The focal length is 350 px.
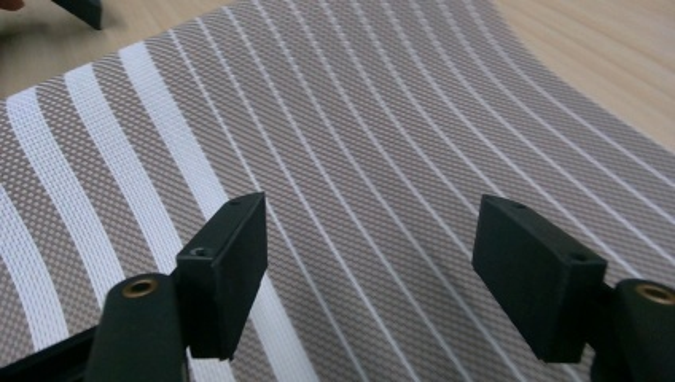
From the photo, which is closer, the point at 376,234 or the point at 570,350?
the point at 570,350

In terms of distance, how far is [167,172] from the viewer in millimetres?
144

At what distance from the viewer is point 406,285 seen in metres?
0.12

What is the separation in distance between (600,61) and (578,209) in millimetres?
84

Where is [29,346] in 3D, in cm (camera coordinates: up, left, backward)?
(-5.4, 10.7, -12.0)

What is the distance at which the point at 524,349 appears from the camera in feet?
0.34

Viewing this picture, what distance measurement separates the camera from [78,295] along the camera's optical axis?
0.13 meters

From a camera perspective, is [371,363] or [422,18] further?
[422,18]

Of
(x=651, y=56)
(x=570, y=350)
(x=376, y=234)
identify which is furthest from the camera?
(x=651, y=56)

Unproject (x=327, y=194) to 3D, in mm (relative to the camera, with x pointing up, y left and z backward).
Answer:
(-1, 4, -136)

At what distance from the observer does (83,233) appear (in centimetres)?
13.5

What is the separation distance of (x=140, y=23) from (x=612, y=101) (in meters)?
0.27

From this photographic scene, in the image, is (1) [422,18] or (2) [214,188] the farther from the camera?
(1) [422,18]

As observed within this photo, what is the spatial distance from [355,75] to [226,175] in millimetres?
76

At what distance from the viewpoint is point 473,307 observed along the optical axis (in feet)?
0.36

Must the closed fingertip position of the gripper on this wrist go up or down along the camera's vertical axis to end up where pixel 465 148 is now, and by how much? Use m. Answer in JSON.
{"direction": "up", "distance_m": 0.026}

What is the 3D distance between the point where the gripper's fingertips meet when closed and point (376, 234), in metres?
0.02

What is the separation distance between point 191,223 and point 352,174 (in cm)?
6.7

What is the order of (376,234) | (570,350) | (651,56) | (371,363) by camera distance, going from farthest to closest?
(651,56) > (376,234) > (371,363) > (570,350)

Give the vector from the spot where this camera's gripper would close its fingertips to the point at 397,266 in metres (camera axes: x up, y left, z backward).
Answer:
(-0.018, -0.012, -0.008)

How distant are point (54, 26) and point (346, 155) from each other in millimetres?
239

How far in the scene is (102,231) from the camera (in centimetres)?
13.6

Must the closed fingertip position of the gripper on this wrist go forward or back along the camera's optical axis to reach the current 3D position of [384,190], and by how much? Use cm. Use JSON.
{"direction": "forward", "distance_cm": 2.4}

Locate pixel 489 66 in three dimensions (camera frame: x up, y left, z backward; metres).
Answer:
(0.061, -0.074, -0.166)

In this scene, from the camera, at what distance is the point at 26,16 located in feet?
0.81

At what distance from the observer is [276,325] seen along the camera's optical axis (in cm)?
11.6

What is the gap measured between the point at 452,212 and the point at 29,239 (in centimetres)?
16.3
